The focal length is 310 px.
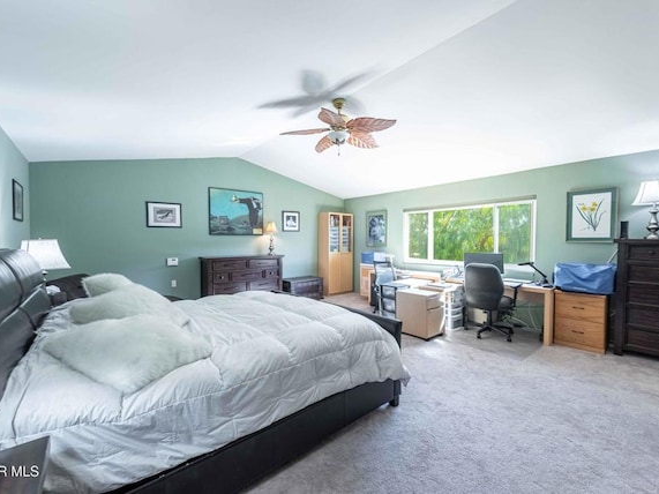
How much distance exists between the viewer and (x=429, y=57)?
2490mm

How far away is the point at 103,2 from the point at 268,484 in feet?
7.92

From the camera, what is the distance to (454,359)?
3.23m

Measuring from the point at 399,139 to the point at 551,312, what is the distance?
2782 mm

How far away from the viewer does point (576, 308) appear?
355cm

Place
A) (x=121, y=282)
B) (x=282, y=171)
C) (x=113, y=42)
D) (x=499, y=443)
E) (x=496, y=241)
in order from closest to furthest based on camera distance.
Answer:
(x=113, y=42) < (x=499, y=443) < (x=121, y=282) < (x=496, y=241) < (x=282, y=171)

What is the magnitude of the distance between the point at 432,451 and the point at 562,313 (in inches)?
111

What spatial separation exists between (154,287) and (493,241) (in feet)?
17.4

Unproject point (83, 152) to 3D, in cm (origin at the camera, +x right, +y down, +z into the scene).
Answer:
(-302, -115, 374)

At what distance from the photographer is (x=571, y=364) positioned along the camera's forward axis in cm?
312

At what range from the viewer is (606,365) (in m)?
3.09

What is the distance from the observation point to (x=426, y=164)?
15.3ft

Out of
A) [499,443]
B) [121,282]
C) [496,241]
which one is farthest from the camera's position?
[496,241]

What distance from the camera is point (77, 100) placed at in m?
2.26

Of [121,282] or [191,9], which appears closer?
[191,9]

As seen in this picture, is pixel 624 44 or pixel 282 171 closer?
pixel 624 44

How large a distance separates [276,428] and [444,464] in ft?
3.22

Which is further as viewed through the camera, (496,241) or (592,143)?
(496,241)

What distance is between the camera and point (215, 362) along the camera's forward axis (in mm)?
1517

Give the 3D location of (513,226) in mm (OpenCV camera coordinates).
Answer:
(2711, -297, 4583)

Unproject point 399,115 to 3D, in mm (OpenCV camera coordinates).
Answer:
(786, -1462, 3447)

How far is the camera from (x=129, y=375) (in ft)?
4.12

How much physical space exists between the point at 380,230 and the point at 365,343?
4.50 meters
